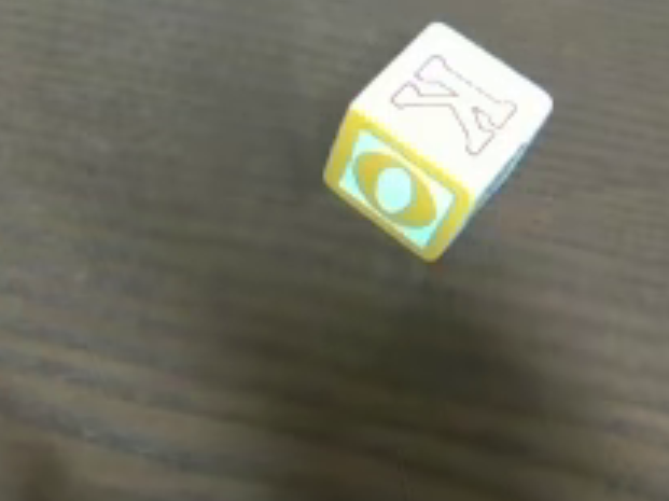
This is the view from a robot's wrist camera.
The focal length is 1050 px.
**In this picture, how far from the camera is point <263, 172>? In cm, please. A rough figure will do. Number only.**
23

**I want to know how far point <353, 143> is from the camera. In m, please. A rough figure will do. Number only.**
0.21

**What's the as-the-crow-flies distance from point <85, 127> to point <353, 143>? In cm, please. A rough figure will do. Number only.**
6

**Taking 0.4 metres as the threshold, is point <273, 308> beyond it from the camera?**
No.

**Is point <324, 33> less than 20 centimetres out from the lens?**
No.

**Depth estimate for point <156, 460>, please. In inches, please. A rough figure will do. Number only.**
8

